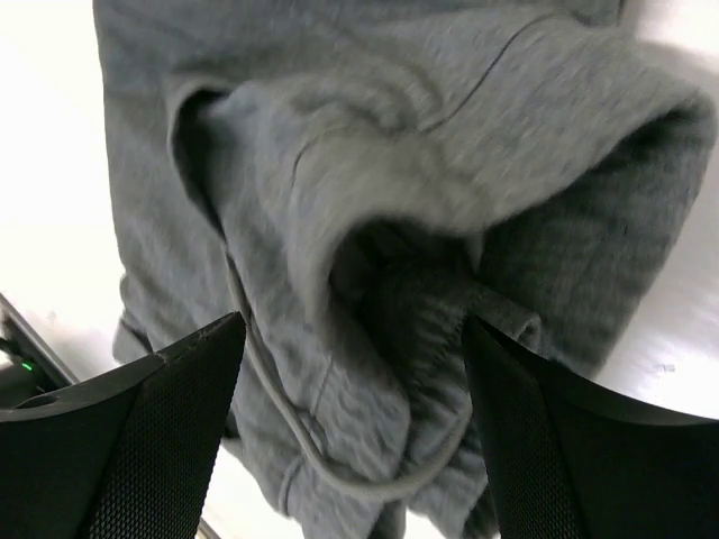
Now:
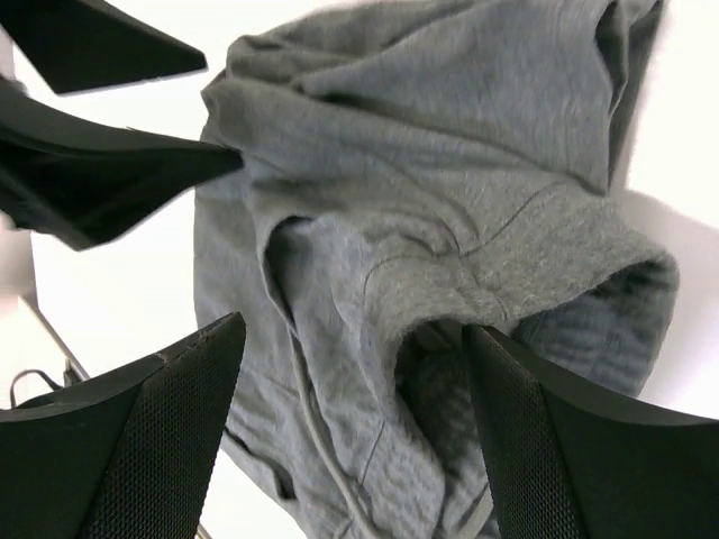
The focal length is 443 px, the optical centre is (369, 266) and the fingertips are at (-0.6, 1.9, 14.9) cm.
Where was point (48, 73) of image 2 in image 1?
out of view
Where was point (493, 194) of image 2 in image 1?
[459, 46]
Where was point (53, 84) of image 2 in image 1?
out of view
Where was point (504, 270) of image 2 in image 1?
[478, 150]
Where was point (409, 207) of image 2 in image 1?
[352, 71]
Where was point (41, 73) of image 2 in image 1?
out of view
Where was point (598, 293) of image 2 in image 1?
[600, 169]
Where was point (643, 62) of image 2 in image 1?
out of view
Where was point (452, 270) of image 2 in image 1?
[411, 154]
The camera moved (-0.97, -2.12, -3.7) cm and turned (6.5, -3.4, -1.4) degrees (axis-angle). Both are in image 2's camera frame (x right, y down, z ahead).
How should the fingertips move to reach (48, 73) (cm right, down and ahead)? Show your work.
In image 1: out of view, so can't triangulate
Estimated depth ≈ 21.1 cm
Right of the camera ≈ -15.5 cm
Down from the camera ≈ -9.3 cm
Offset = (right, down, depth) - fingertips = (-15.5, -9.3, 21.1) - (-0.6, 1.9, 14.9) = (-14.9, -11.2, 6.2) cm
Between the fingers? no
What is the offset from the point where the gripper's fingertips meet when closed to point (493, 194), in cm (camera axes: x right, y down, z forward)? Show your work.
In image 1: (459, 46)
Lens distortion: small
Corrected for the turn = (459, 46) rotated by (-6.5, 3.4, 1.4) degrees = (486, 105)
Shift in y = 105 - 194 = -89 px
Pixels from centre = 105 - 266 = -161 px
Depth = (focal length * move down - pixels from centre * move ahead) / shift = (443 * (-2.12) - (-161) * (-3.7)) / (-89) = (-939.16 - 595.7) / (-89) = -1534.86 / (-89) = 17.2 cm
Right of the camera = (x - centre x) * depth / focal length = (493 - 369) * 17.2 / 443 = 4.8 cm
Down from the camera = (y - centre y) * depth / focal length = (194 - 266) * 17.2 / 443 = -2.8 cm
Offset = (right, down, depth) - fingertips = (4.8, -2.8, 17.2) - (-0.6, 1.9, 14.9) = (5.4, -4.7, 2.3) cm
Between the fingers? no
